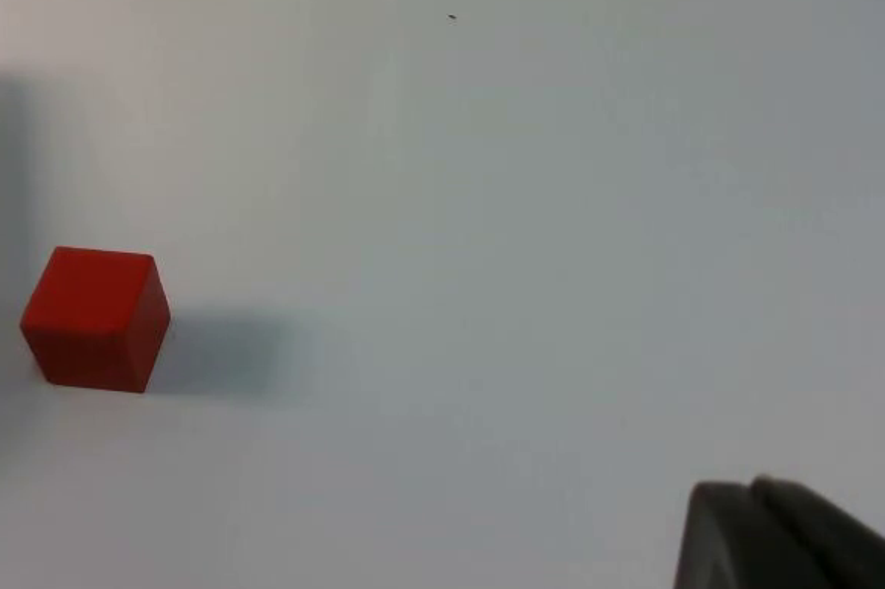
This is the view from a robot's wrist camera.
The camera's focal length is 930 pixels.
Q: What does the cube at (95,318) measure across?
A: 2.8 in
